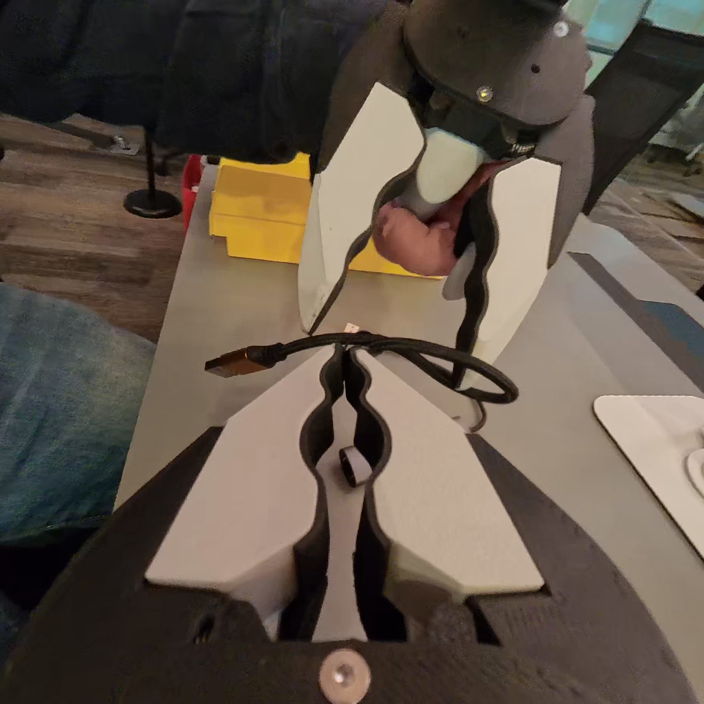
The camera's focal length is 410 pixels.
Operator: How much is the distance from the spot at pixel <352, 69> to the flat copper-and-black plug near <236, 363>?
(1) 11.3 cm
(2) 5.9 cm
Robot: 1
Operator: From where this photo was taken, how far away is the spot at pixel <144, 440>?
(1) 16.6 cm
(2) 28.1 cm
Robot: 2
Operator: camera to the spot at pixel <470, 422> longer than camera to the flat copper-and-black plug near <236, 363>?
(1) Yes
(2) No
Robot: 1
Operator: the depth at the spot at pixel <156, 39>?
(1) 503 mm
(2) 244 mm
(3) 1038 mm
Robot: 2
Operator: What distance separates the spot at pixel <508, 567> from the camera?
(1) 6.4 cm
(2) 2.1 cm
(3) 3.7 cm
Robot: 1
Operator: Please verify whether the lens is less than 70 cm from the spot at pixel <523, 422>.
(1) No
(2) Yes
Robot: 2
